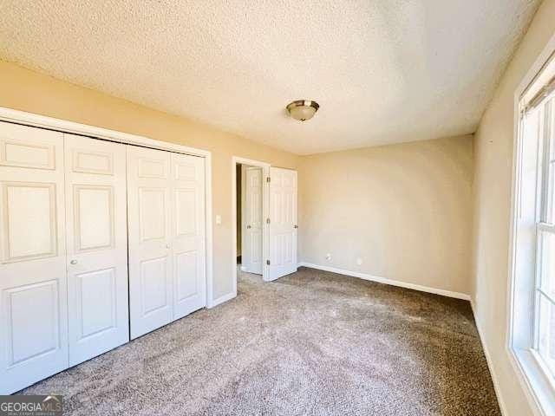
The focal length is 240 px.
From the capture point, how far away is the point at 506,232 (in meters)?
1.68

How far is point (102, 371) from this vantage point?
78.5 inches

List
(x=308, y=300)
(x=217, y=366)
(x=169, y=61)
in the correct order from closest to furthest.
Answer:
(x=169, y=61) → (x=217, y=366) → (x=308, y=300)

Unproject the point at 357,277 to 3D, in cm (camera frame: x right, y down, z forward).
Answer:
(149, 130, 447)

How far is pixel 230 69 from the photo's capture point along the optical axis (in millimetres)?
1812

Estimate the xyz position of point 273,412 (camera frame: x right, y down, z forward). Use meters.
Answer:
(-0.03, 1.36, 1.59)

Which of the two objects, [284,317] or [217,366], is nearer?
[217,366]

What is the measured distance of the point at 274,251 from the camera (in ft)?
14.3

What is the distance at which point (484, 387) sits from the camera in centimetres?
180

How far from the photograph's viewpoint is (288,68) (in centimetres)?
178

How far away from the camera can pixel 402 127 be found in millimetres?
3156

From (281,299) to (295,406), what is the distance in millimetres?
1830

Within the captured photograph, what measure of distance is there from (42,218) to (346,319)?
3116 millimetres

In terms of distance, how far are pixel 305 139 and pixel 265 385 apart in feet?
10.3

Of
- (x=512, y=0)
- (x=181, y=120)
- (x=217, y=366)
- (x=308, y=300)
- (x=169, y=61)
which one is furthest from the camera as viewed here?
(x=308, y=300)

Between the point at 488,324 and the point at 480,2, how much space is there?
2407mm

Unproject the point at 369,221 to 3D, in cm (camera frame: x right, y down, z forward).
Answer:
(166, 24, 434)

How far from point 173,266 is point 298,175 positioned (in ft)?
10.2

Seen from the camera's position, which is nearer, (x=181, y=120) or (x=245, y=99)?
(x=245, y=99)

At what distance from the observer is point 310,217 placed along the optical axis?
512 centimetres

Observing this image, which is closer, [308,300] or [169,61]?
[169,61]

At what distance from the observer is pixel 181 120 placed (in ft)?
9.36

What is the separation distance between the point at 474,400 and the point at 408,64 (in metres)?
2.41
